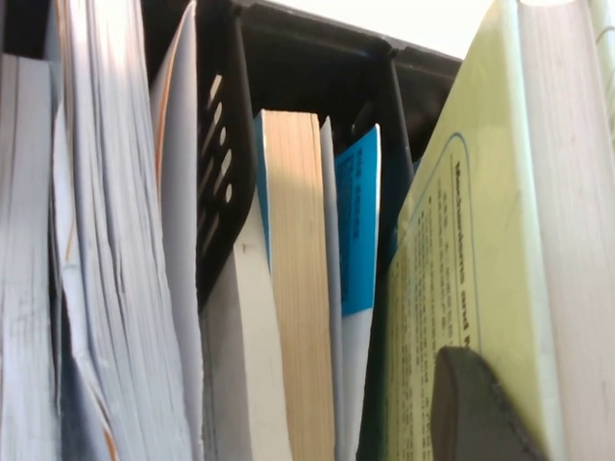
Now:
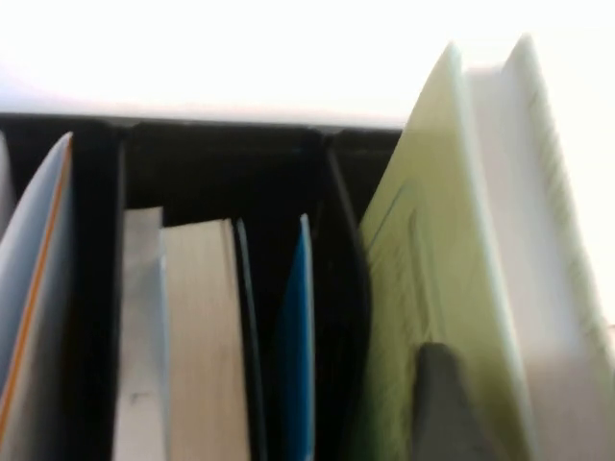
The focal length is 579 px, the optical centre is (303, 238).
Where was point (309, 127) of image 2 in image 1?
[382, 36]
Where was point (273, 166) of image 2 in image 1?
[340, 63]
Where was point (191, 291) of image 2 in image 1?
[291, 174]
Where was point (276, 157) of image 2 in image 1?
[346, 56]
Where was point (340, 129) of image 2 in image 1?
[405, 45]
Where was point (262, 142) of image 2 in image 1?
[341, 41]
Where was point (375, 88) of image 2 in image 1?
[444, 15]
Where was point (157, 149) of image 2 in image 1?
[257, 28]
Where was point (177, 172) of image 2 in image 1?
[264, 51]
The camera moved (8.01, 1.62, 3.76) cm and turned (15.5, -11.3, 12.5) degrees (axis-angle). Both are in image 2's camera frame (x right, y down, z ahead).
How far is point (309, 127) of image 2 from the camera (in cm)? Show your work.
In image 1: (382, 36)
Lens distortion: small
With the camera's turn undone = (382, 36) rotated by (-15.5, 11.3, -12.5) degrees = (466, 171)
Shift in x = 466 - 309 = 157 px
Pixels from centre = 466 - 303 = 163 px
Depth = (focal length × move right - pixels from centre × move ahead) / shift = (579 × 8.01 - 163 × 3.76) / 157 = (4637.79 - 612.88) / 157 = 4024.91 / 157 = 25.6 cm
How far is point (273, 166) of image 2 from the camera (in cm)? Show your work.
In image 1: (340, 63)
Lens distortion: small
With the camera's turn undone = (340, 63) rotated by (-15.5, 11.3, -12.5) degrees = (431, 205)
Shift in x = 431 - 273 = 158 px
Pixels from centre = 431 - 303 = 128 px
Depth = (focal length × move right - pixels from centre × move ahead) / shift = (579 × 8.01 - 128 × 3.76) / 158 = (4637.79 - 481.28) / 158 = 4156.51 / 158 = 26.3 cm
